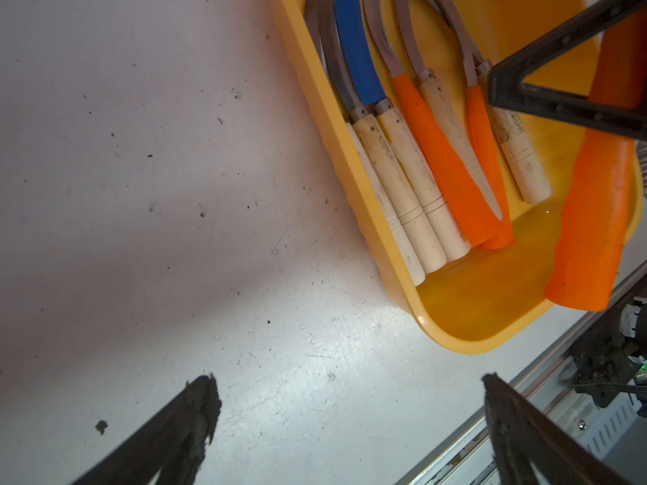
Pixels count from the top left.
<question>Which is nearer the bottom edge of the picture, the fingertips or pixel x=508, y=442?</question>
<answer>Pixel x=508, y=442 is nearer the bottom of the picture than the fingertips.</answer>
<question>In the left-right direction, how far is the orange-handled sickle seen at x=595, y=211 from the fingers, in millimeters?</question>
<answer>For the orange-handled sickle seen at x=595, y=211: 137mm to the right.</answer>
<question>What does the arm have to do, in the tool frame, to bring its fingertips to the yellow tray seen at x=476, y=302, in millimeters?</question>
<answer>The TCP reaches the yellow tray seen at x=476, y=302 after a tool-frame translation of 103mm to the right, 47mm down and 104mm forward.</answer>
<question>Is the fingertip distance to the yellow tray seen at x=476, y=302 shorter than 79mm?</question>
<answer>no</answer>
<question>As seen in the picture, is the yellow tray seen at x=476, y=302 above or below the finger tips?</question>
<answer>The yellow tray seen at x=476, y=302 appears above the finger tips in the picture.</answer>
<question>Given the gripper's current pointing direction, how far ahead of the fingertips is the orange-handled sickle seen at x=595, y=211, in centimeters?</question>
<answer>Looks like 7.6cm.</answer>
